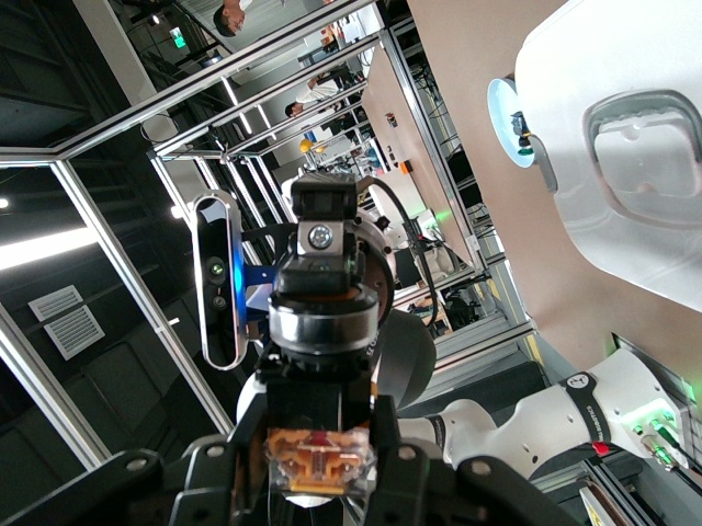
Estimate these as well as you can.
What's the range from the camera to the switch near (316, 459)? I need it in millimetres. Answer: 138 millimetres.
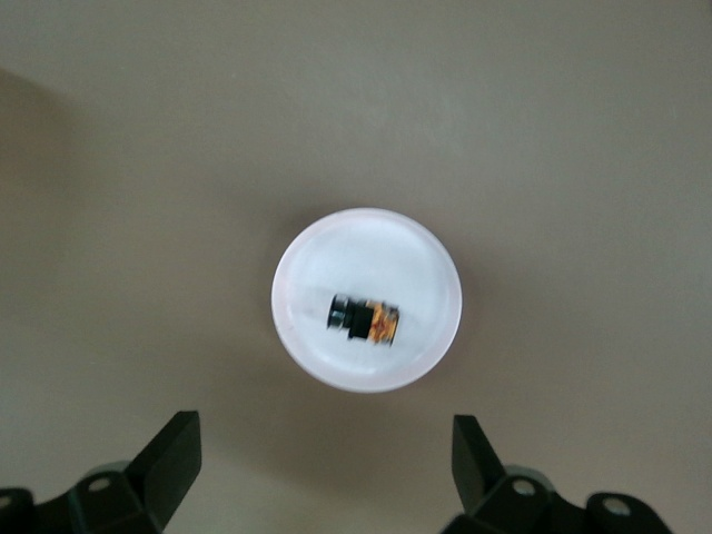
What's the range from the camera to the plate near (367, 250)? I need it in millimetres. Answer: 421 millimetres.
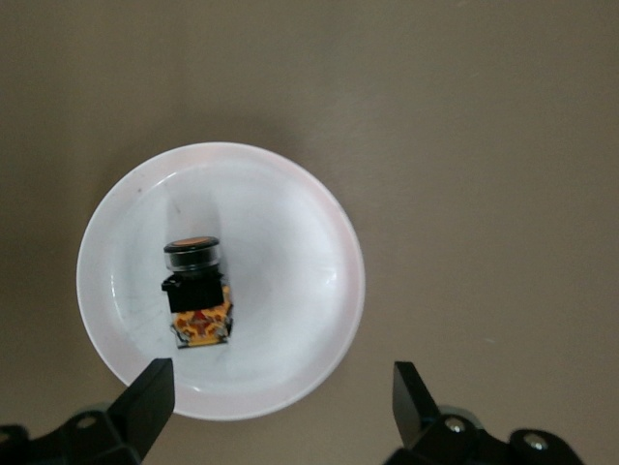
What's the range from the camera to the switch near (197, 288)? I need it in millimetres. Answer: 230 millimetres.
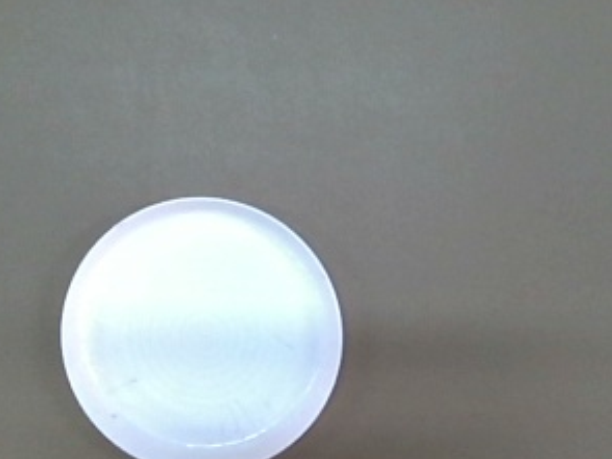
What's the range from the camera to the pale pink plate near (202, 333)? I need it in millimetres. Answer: 534 millimetres.
